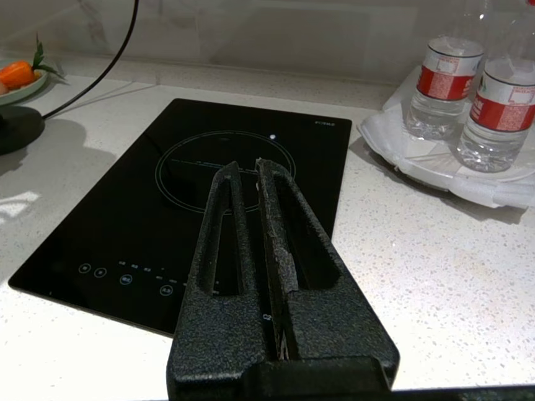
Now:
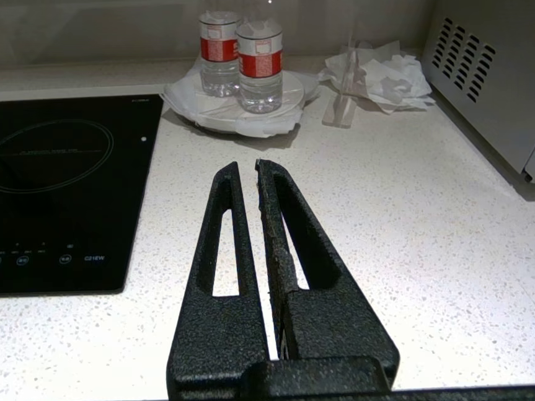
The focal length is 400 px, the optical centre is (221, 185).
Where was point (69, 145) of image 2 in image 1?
[246, 164]
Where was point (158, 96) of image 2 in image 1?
[348, 123]
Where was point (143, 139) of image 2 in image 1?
[329, 172]
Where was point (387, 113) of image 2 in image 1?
out of view
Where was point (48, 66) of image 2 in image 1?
[229, 68]
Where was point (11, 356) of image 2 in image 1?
out of view
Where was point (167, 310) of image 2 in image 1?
out of view
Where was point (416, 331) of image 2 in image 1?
out of view
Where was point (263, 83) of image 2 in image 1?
[501, 138]
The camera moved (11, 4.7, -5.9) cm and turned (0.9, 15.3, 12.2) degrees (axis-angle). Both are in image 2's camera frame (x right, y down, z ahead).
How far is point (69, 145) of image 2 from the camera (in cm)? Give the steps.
In image 1: (246, 164)
Lens distortion: small
With the camera's turn undone = (246, 164) rotated by (-0.9, -15.3, -12.2) degrees = (134, 177)
Disparity in x = 134 − 69 = 65 px
Pixels from centre = 134 − 221 = -87 px
Depth = (focal length × move right − pixels from centre × move ahead) ÷ disparity = (400 × 11 − (-87) × (-5.9)) ÷ 65 = (4400 − 513.3) ÷ 65 = 3886.7 ÷ 65 = 59.8 cm
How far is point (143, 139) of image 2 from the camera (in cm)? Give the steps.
In image 1: (329, 172)
Lens distortion: small
With the camera's turn undone = (329, 172) rotated by (-0.9, -15.3, -12.2) degrees = (216, 168)
Disparity in x = 216 − 143 = 73 px
Pixels from centre = 216 − 221 = -5 px
Depth = (focal length × move right − pixels from centre × move ahead) ÷ disparity = (400 × 11 − (-5) × (-5.9)) ÷ 73 = (4400 − 29.5) ÷ 73 = 4370.5 ÷ 73 = 59.9 cm
